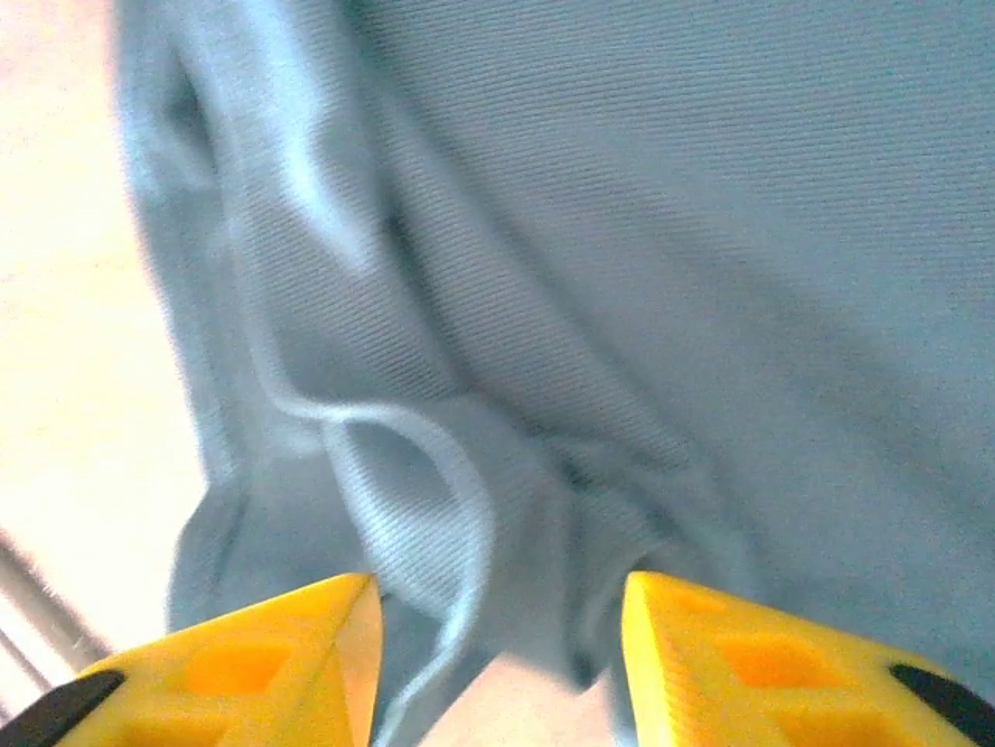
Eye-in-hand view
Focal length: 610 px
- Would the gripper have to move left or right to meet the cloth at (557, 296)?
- right
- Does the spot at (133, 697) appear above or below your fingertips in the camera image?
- below
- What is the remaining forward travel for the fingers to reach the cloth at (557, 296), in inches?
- 3.5 in
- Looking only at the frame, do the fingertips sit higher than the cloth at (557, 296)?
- no
